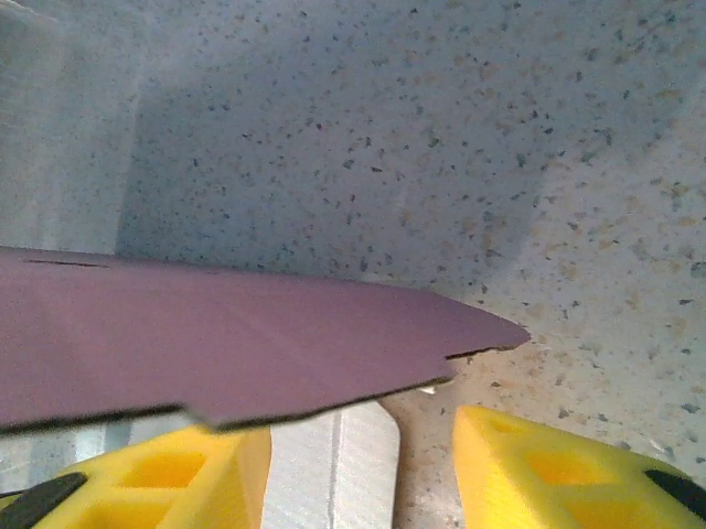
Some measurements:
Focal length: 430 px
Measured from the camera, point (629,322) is 91 millimeters away.
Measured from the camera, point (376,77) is 137 millimeters away.
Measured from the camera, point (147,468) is 70 millimeters away.
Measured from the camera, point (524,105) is 107 millimeters away.
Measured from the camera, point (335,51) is 149 millimeters away.
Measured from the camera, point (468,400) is 113 millimeters away.
